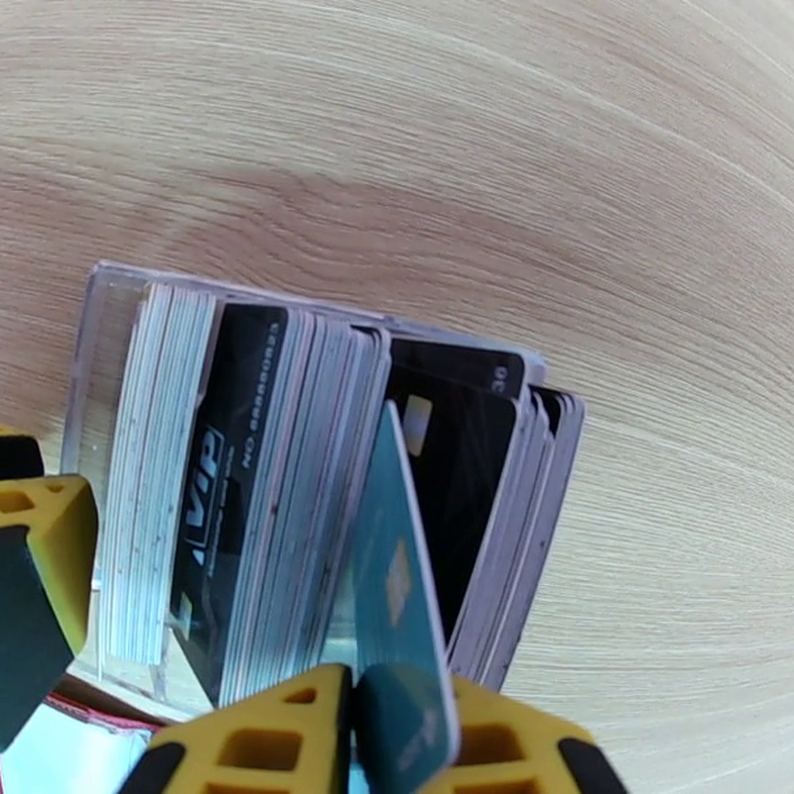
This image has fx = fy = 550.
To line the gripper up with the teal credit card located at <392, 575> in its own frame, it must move 1 inch up.
